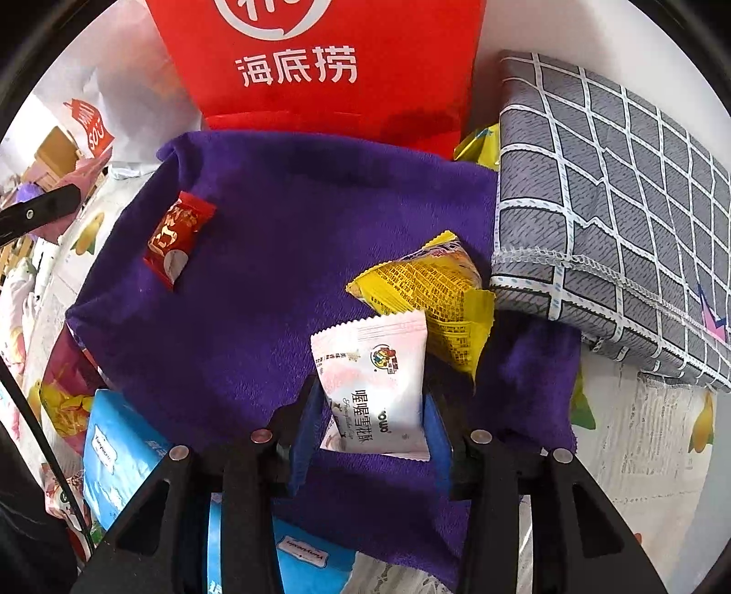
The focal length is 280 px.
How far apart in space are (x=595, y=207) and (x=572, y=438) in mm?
119

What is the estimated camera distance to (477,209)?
0.497ft

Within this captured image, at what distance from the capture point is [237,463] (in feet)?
0.203

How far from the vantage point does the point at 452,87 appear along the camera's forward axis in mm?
117

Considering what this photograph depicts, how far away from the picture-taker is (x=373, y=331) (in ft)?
0.327

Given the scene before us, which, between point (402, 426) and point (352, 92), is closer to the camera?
point (402, 426)

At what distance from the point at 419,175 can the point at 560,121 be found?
0.110 metres

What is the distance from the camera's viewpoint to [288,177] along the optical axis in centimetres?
18.8

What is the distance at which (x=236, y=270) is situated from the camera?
16.8 cm

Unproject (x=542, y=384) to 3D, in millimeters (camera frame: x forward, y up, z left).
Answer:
(105, -33, -76)

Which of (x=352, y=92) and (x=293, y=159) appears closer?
(x=352, y=92)

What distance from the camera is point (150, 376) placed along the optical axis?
14.2 centimetres

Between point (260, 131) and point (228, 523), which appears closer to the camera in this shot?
point (228, 523)

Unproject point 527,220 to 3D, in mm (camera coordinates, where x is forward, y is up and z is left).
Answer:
(114, 43, -74)

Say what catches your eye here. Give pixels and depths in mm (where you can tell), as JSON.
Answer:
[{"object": "red bag", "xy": [319, 68]}, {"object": "checked grey cloth", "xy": [617, 206]}, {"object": "red packet", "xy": [176, 237], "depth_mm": 158}, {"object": "yellow packet", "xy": [433, 293], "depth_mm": 101}, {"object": "white snack packet", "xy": [377, 388], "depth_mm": 100}]

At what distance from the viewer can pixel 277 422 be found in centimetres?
8.3

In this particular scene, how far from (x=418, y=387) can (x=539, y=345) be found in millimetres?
66

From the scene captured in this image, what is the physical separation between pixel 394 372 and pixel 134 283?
22.3 centimetres
